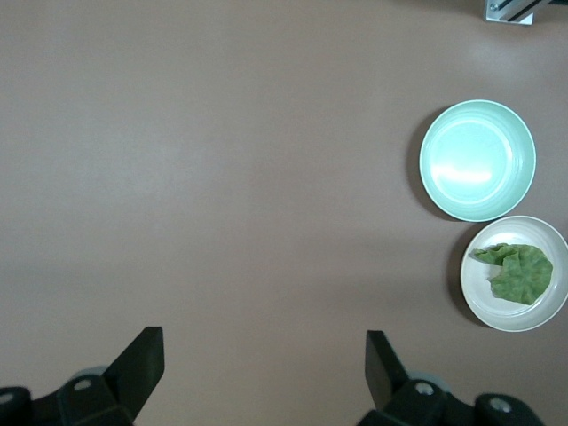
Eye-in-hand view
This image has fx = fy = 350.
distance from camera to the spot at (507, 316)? 0.590 metres
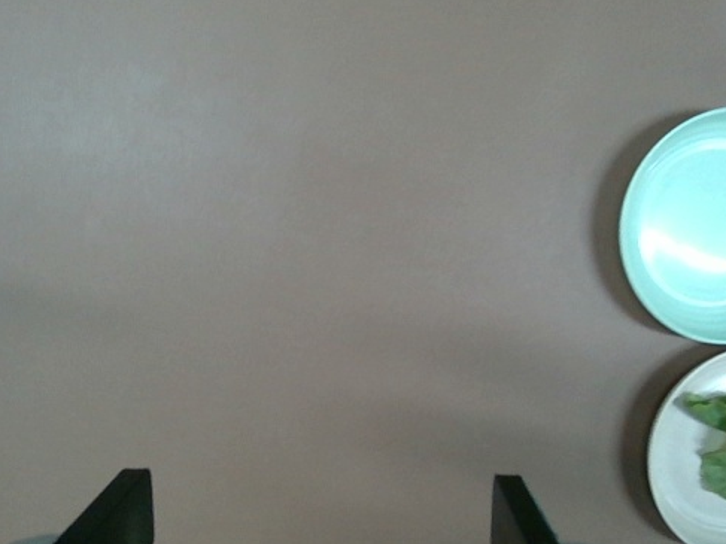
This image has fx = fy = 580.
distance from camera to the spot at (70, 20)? 0.457 metres
